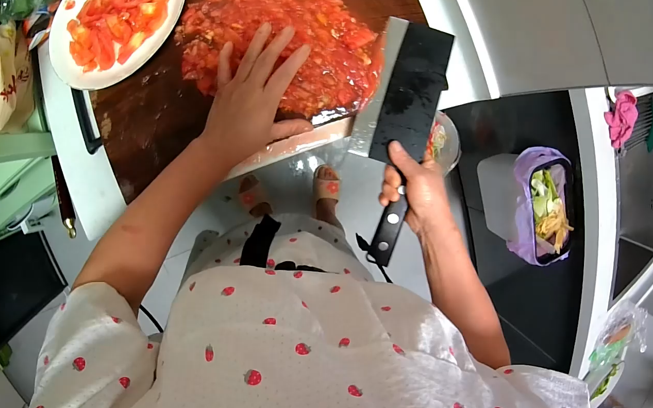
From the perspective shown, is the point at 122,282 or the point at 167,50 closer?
the point at 122,282

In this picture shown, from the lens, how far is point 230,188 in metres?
1.109

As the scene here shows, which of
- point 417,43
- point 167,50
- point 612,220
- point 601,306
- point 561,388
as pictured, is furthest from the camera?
point 601,306

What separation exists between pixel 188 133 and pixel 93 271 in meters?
0.189

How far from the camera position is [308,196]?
3.799ft

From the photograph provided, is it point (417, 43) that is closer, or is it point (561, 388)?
point (561, 388)

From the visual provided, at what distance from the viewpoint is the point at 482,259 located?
3.882 feet

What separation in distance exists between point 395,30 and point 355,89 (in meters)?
0.098

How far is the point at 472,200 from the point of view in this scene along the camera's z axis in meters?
1.133

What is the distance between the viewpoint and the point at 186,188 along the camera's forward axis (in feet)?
0.963

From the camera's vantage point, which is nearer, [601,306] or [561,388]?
[561,388]

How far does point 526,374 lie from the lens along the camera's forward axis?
0.220 meters

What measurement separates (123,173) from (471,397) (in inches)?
16.61

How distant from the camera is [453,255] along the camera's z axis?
1.079ft

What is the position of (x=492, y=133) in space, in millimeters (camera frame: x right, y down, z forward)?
(624, -276, 1065)

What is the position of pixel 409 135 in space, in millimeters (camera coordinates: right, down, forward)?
(98, -82, 360)

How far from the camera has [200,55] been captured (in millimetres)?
312

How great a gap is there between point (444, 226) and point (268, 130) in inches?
8.52

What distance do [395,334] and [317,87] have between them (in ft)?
0.902

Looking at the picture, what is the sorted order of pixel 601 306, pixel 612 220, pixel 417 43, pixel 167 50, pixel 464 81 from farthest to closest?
pixel 601 306, pixel 612 220, pixel 464 81, pixel 417 43, pixel 167 50

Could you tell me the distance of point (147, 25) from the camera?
285mm

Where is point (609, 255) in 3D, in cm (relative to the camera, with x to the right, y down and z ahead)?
(69.8, 11.4, 53.8)

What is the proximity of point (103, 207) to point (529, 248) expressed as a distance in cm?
84.0
